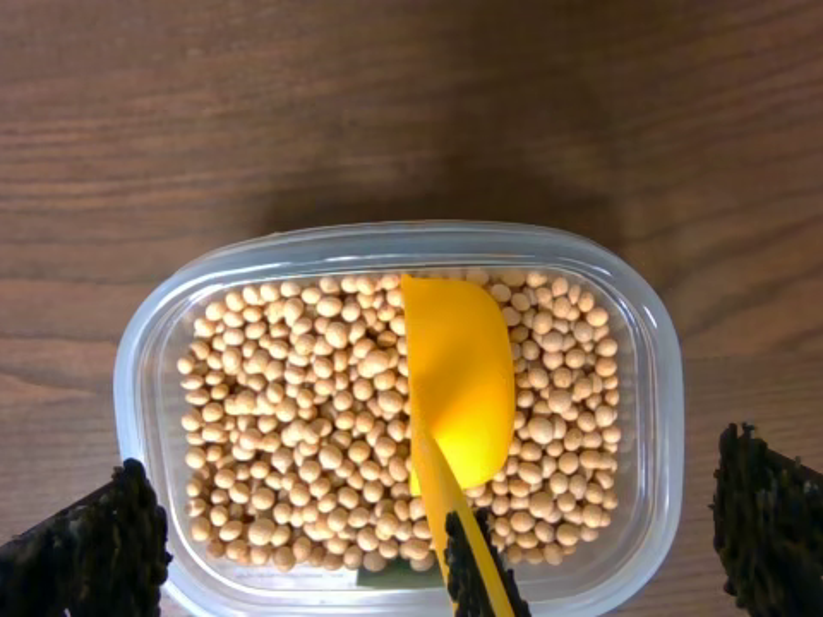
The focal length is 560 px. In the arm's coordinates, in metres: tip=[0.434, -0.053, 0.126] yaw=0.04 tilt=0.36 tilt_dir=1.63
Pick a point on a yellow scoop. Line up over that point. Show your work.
Yellow scoop: at (456, 335)
Spot straight below the gripper: (422, 428)
Gap right in the picture ≈ 0.009 m
Gap up in the picture ≈ 0.024 m
Picture right, in the arm's axes = (cos(yaw), sin(yaw)) = (cos(0.04), sin(0.04)) = (0.999, 0.040)
Picture up, in the arm's axes = (-sin(yaw), cos(yaw)) = (-0.040, 0.999)
Move = gap right * picture right + gap up * picture up = 0.009 * (0.999, 0.040) + 0.024 * (-0.040, 0.999) = (0.008, 0.024) m
Target = tip + move = (0.434, -0.053) + (0.008, 0.024) = (0.442, -0.029) m
Length of the move = sqrt(0.008^2 + 0.024^2) = 0.025 m
Already lined up (within 0.02 m)? 0.025 >= 0.02, so no
